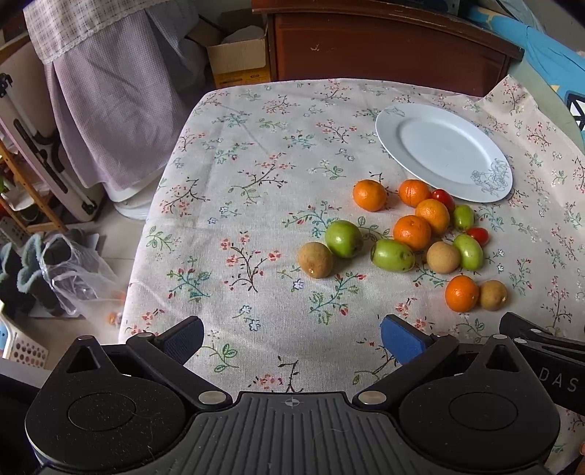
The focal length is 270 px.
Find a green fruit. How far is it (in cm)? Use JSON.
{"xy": [388, 254], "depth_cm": 20.6}
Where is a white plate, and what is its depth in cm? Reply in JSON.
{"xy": [435, 144], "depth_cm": 31.5}
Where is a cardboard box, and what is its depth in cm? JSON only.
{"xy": [238, 63], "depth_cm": 47.3}
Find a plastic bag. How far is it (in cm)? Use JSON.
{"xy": [84, 282], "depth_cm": 41.4}
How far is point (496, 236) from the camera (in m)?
0.238
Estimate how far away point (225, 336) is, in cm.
19.3
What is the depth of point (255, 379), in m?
0.176
